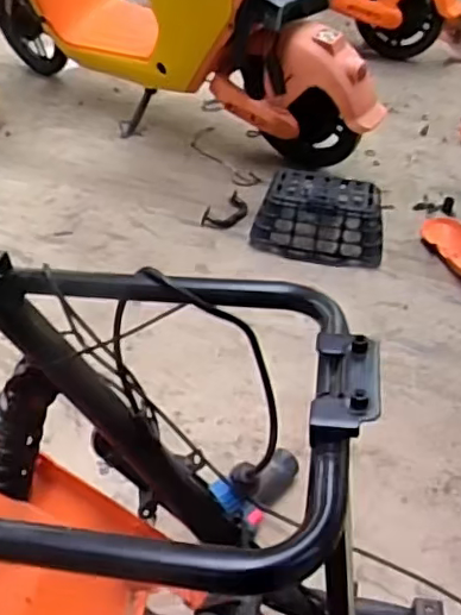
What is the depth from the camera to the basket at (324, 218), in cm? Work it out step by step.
Edge pixels: (250, 229), (383, 228)
True size parallel to the image plane ≈ 33.2 cm
Apparent size = sqrt((383 - 250)^2 + (229 - 228)^2) = 133 px
Focal length ≈ 670 px
Depth = focal length * true size / apparent size = 670 * 33.2 / 133 = 167.2 cm
